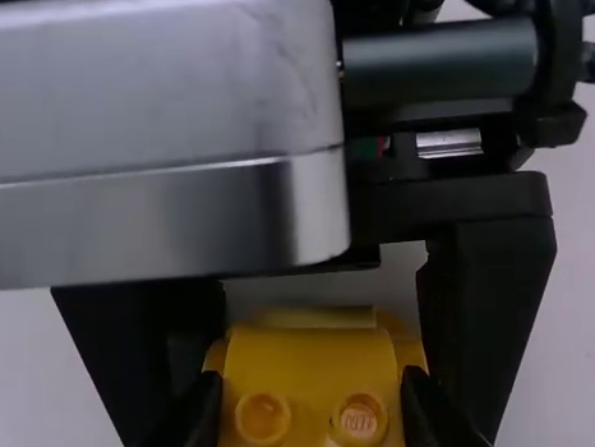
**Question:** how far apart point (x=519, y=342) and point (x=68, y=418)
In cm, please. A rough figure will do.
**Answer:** 13 centimetres

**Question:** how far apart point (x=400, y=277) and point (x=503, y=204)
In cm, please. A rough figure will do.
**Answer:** 8 centimetres

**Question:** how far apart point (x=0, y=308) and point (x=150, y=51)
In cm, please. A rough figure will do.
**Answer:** 16 centimetres

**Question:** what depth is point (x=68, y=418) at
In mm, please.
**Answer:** 152 millimetres

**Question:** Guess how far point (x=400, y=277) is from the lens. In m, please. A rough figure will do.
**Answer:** 0.17 metres

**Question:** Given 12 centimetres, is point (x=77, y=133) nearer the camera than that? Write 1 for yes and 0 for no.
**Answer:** 1

